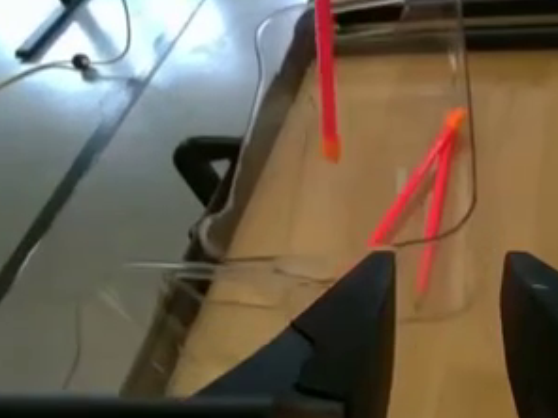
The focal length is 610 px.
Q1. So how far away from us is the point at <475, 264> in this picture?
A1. approximately 0.421 meters

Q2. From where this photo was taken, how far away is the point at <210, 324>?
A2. approximately 0.475 meters

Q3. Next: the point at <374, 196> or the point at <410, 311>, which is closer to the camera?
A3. the point at <410, 311>

